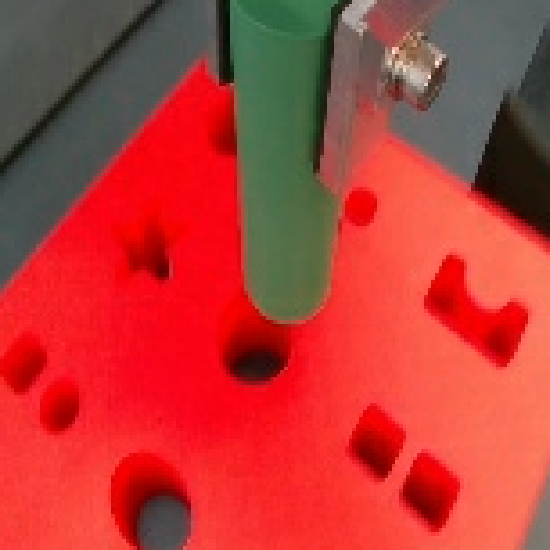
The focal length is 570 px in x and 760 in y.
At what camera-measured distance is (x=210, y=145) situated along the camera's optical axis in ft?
0.989

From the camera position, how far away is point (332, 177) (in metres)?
0.134

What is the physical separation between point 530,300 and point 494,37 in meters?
0.191

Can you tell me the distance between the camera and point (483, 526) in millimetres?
226

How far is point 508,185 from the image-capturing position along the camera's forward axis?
309 millimetres

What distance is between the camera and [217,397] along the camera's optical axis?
0.807ft

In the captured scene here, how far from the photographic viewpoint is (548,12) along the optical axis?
40.2 centimetres

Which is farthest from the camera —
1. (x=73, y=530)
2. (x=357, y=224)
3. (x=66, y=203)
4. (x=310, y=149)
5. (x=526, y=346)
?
(x=66, y=203)

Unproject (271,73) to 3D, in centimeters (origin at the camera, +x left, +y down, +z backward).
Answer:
(0.1, -3.4, -12.3)

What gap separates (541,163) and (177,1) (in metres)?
0.273

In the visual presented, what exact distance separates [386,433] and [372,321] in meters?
0.037

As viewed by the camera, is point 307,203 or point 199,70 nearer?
point 307,203

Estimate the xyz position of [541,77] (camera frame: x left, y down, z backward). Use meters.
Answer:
(-0.171, -0.095, -0.359)

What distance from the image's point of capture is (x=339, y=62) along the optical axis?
11.5 centimetres

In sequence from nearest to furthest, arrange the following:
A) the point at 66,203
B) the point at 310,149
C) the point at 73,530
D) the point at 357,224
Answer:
the point at 310,149 < the point at 73,530 < the point at 357,224 < the point at 66,203

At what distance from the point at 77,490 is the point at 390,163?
0.189m

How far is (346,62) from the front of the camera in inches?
4.46

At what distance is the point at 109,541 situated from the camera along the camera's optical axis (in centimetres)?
22.4

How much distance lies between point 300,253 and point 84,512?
12.8 centimetres

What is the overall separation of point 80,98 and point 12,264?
0.103 metres

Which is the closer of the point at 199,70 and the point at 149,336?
the point at 149,336

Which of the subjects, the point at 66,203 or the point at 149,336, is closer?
the point at 149,336

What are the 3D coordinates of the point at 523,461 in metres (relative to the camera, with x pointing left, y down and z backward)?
(-0.100, 0.056, -0.235)
